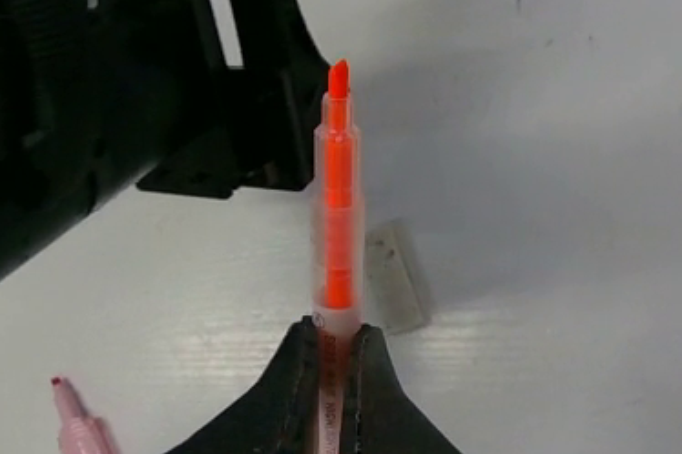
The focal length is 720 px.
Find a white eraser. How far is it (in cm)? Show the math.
Location: (396, 283)
Edge pixels: (377, 226), (410, 330)
Size in pixels = √((410 - 377)² + (330 - 226)²) = 109 px
Actual size ≈ 5.6 cm
Distance from the camera = focal length × actual size / size in pixels = 720 × 5.6 / 109 = 37.0 cm
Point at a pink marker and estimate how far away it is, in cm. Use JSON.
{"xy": [84, 436], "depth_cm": 41.0}
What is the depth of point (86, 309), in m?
0.436
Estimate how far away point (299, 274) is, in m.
0.390
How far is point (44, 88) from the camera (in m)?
0.163
